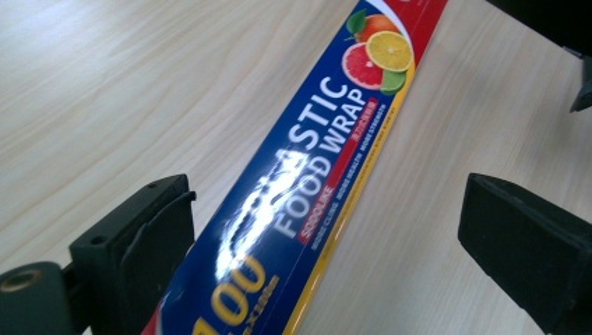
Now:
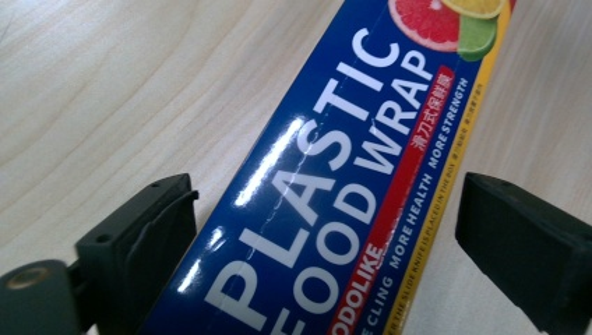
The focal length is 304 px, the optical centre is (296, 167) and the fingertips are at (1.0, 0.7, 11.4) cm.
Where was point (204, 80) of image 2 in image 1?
[230, 106]
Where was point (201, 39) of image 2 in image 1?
[228, 81]
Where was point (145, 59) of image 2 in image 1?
[192, 93]
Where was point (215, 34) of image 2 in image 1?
[237, 77]
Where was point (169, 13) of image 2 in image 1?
[207, 63]
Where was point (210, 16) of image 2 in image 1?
[234, 65]
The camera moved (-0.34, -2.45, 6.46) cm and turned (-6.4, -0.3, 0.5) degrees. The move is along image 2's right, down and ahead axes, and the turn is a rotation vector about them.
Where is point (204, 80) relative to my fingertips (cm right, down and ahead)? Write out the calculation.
Same point in image 1: (230, 106)
Lens distortion: small
Corrected for the turn = (230, 106) rotated by (6.4, 0.3, -0.5) degrees = (229, 70)
Disparity in x = 229 - 204 = 25 px
Pixels from centre = 229 - 296 = -67 px
Depth = (focal length * move right - pixels from centre * move ahead) / disparity = (304 * (-0.34) - (-67) * 6.46) / 25 = (-103.36 - (-432.82)) / 25 = 329.46 / 25 = 13.2 cm
Right of the camera = (x - centre x) * depth / focal length = (204 - 296) * 13.2 / 304 = -4.0 cm
Down from the camera = (y - centre y) * depth / focal length = (80 - 167) * 13.2 / 304 = -3.8 cm
From the fingertips = (right, down, depth) - fingertips = (-4.0, -3.8, 13.2) - (1.0, 0.7, 11.4) = (-5.0, -4.5, 1.8) cm
Between the fingers? no
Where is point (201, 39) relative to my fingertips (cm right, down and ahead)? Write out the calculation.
Same point in image 1: (228, 81)
Lens distortion: small
Corrected for the turn = (228, 81) rotated by (6.4, 0.3, -0.5) degrees = (226, 44)
Disparity in x = 226 - 201 = 25 px
Pixels from centre = 226 - 296 = -70 px
Depth = (focal length * move right - pixels from centre * move ahead) / disparity = (304 * (-0.34) - (-70) * 6.46) / 25 = (-103.36 - (-452.2)) / 25 = 348.84 / 25 = 14.0 cm
Right of the camera = (x - centre x) * depth / focal length = (201 - 296) * 14.0 / 304 = -4.4 cm
Down from the camera = (y - centre y) * depth / focal length = (39 - 167) * 14.0 / 304 = -5.9 cm
From the fingertips = (right, down, depth) - fingertips = (-4.4, -5.9, 14.0) - (1.0, 0.7, 11.4) = (-5.4, -6.6, 2.6) cm
Between the fingers? no
